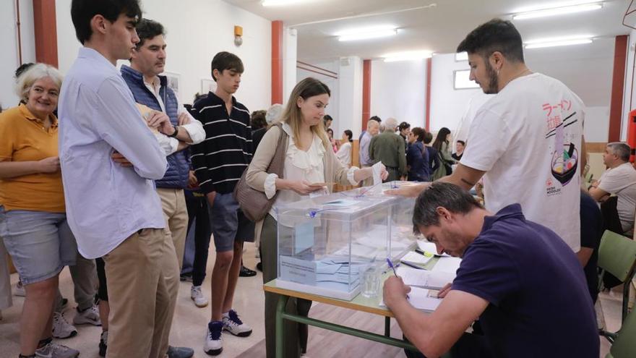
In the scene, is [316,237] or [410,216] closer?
[316,237]

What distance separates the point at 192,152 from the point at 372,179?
3.65ft

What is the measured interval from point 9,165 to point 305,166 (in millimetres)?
1510

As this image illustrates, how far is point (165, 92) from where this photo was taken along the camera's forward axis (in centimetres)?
215

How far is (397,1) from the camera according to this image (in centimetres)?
641

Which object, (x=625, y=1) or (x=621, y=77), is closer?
(x=625, y=1)

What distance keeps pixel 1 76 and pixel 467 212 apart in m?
4.19

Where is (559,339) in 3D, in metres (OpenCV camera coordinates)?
(0.64, 0.43, 1.09)

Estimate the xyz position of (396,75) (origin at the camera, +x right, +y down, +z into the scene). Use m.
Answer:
(2.34, -3.09, 12.31)

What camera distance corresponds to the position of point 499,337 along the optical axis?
3.85 feet

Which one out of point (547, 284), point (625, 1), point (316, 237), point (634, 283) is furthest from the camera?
point (625, 1)

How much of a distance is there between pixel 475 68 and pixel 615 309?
270 cm

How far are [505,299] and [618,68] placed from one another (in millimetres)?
9606

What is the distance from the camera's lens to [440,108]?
12.5 meters

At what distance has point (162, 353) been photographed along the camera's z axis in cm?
184

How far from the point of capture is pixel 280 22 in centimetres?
723

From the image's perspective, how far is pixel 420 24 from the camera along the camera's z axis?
7730 mm

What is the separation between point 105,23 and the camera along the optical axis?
4.33 ft

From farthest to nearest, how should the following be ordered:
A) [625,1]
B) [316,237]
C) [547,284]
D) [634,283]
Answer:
[625,1]
[634,283]
[316,237]
[547,284]

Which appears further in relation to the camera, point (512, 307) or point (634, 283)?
point (634, 283)

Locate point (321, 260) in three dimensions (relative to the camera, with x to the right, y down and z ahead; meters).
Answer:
(0.01, 0.33, 1.67)

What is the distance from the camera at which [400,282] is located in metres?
1.43

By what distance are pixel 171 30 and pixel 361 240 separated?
460cm
